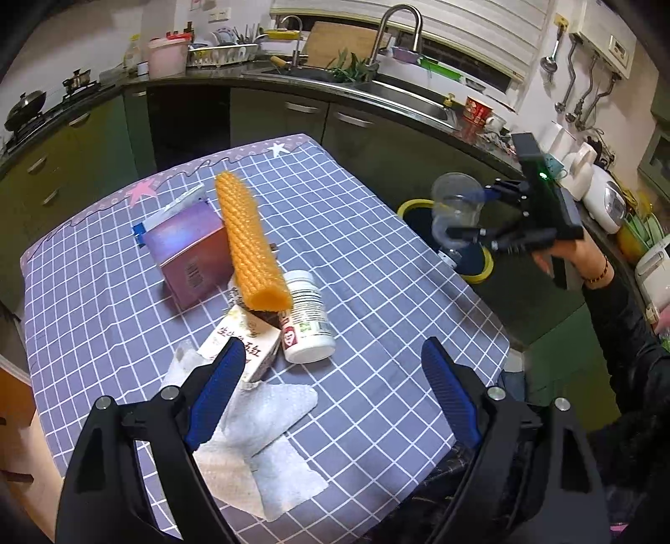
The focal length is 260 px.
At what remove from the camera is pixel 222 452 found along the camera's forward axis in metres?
0.15

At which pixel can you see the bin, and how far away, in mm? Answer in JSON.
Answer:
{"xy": [413, 207], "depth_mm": 540}

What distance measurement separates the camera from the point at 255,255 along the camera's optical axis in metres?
0.19

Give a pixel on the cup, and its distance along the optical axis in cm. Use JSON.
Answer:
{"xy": [454, 201], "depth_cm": 27.7}

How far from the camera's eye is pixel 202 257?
0.741 ft

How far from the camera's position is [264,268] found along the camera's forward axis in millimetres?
193

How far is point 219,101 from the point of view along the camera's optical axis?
2.536 ft

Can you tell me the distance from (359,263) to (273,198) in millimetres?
172

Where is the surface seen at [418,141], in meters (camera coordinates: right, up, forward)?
(0.254, 0.394, 0.665)

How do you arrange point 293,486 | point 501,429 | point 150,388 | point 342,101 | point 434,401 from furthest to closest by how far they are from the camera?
point 342,101 > point 434,401 > point 150,388 > point 293,486 > point 501,429

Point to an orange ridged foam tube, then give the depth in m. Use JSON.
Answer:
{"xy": [249, 239], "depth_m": 0.200}

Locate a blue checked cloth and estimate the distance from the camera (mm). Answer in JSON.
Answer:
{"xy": [377, 293], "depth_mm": 309}

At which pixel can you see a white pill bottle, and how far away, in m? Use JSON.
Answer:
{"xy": [308, 322], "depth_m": 0.218}

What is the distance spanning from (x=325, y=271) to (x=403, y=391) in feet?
0.55

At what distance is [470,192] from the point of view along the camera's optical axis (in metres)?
0.28

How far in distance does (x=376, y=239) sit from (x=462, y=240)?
5.04 inches

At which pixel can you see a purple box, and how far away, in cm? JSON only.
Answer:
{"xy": [189, 251], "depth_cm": 20.6}

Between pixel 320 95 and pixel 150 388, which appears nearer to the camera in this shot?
pixel 150 388

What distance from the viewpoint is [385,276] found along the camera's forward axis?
1.078 ft

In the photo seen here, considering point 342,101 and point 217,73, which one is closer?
point 342,101

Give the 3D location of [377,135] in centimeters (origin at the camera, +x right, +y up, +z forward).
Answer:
(13.6, 42.5, 70.3)

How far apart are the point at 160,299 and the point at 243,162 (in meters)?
0.28

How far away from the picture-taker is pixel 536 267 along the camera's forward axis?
0.77 meters
